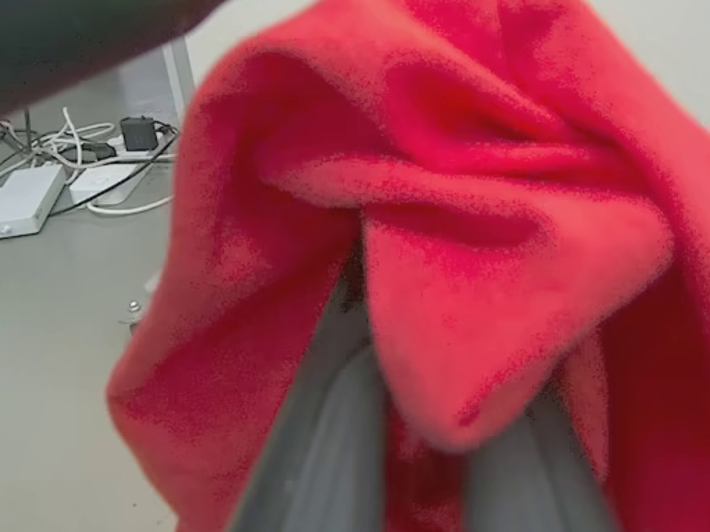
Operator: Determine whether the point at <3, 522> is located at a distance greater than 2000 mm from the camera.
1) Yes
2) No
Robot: 2
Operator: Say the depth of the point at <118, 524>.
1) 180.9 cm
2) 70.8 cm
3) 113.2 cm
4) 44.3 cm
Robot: 2
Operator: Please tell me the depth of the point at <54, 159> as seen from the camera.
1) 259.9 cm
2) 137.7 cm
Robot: 2
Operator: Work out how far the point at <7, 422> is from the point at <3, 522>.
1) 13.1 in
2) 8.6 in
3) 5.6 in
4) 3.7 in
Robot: 3
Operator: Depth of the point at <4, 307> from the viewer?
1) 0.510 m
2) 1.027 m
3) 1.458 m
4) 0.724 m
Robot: 2
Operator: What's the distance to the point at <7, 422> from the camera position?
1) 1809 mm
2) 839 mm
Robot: 2
